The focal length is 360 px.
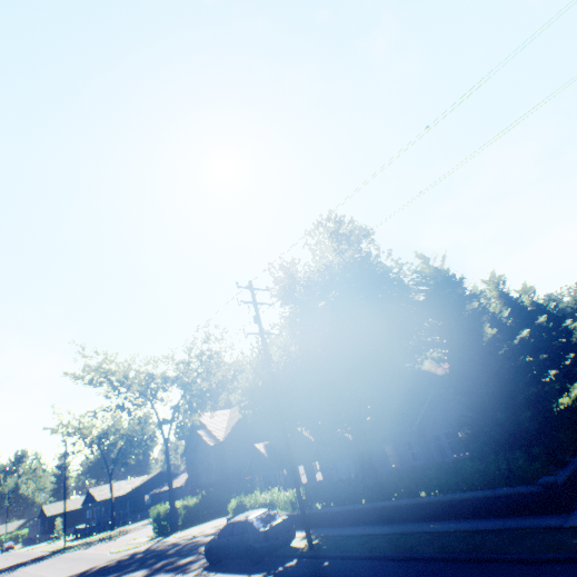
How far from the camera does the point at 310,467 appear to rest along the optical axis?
3150 centimetres

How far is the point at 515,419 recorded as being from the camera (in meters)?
13.6

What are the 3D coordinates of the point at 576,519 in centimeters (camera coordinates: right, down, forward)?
(787, 638, 986)

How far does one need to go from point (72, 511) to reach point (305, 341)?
297 ft

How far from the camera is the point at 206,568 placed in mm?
15627

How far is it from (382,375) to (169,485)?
2662 cm

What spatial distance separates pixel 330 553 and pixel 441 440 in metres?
12.5

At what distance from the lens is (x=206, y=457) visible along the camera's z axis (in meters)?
44.3

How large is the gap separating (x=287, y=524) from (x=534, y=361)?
13628 millimetres

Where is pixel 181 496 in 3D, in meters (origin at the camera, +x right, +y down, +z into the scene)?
(-14.62, 28.62, 48.20)

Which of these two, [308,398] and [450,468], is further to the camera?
[308,398]

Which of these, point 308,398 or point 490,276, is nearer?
point 308,398

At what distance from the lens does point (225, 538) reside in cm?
1558

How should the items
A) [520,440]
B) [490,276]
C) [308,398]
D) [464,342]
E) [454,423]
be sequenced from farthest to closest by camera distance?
1. [490,276]
2. [454,423]
3. [308,398]
4. [464,342]
5. [520,440]

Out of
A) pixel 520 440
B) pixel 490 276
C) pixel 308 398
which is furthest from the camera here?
pixel 490 276

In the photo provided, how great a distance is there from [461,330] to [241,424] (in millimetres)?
35762

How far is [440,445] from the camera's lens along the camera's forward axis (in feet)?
76.6

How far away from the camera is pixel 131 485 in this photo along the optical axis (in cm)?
6315

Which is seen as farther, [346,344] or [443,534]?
[346,344]

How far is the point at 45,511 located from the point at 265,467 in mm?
75801

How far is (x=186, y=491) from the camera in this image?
47.4 metres

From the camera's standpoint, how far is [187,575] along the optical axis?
15324mm

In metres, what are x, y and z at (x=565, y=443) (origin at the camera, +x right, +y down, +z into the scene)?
(9.86, 5.58, 12.86)
